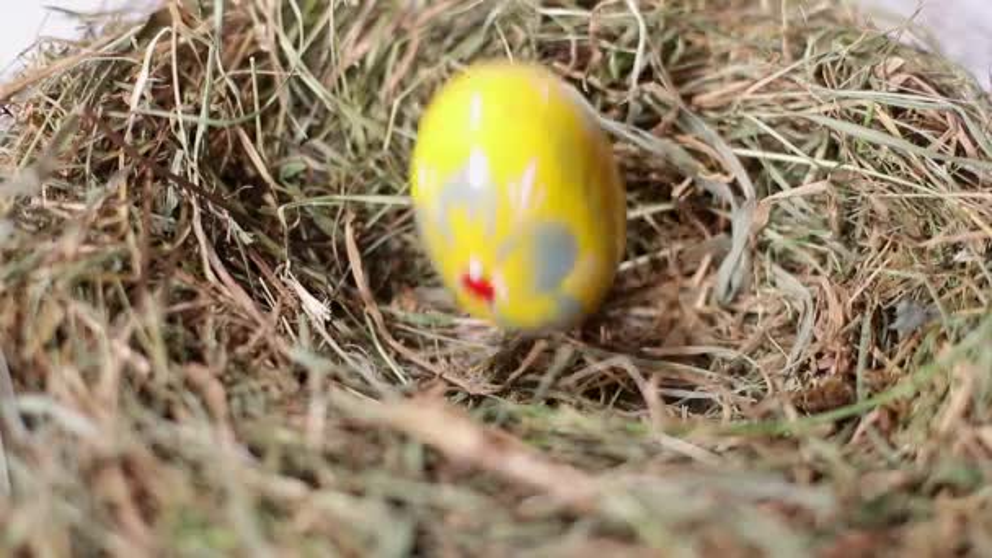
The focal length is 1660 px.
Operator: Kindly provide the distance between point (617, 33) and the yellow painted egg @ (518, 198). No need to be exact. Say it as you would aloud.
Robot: Eighty-seven millimetres.
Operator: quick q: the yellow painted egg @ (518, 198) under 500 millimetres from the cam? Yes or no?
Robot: Yes.
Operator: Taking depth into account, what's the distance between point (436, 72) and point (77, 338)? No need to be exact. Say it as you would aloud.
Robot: One hundred twenty-seven millimetres.
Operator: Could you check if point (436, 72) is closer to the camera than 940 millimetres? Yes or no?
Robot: Yes.
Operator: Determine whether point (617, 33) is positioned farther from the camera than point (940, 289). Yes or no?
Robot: Yes.
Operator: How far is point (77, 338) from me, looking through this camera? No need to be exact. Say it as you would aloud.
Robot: Three hundred thirteen millimetres.
